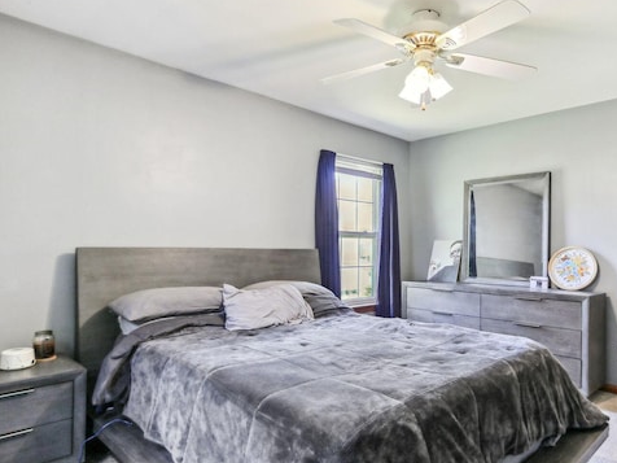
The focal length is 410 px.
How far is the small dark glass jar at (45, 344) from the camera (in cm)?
242.4
